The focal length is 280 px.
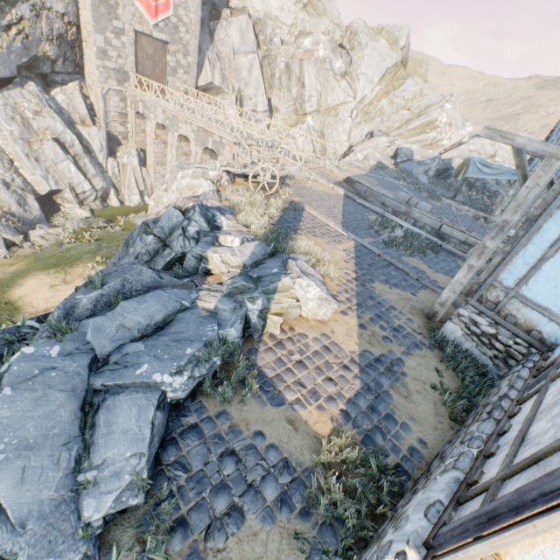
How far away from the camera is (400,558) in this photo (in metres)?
2.25

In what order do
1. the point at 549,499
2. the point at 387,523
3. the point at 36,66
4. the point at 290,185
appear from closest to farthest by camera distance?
the point at 549,499, the point at 387,523, the point at 290,185, the point at 36,66

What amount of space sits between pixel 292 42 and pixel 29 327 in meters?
38.2

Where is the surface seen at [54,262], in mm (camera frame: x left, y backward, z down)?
(12473, -15500, -945)

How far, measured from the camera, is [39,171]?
64.0ft

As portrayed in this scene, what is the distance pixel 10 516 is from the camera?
94.1 inches

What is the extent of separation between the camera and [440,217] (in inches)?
594

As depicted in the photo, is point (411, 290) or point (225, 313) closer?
point (225, 313)

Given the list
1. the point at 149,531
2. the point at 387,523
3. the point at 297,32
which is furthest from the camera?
the point at 297,32

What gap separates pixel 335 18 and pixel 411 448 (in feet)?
143

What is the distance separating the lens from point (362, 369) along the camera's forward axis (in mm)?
5121

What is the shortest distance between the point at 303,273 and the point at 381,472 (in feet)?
12.1

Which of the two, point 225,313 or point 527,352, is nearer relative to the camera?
point 225,313

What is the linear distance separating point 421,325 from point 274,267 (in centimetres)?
382

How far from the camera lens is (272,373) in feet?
14.9

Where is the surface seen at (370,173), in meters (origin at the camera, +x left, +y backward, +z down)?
(-6.99, -21.61, -8.20)

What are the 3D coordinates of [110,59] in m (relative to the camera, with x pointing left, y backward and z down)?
(13.01, -21.52, -16.98)

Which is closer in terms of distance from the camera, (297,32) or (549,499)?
(549,499)

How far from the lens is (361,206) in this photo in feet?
44.7

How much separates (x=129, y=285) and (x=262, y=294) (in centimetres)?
239

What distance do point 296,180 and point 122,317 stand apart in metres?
12.0

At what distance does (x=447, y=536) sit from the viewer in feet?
7.09

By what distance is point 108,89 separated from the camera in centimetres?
2241
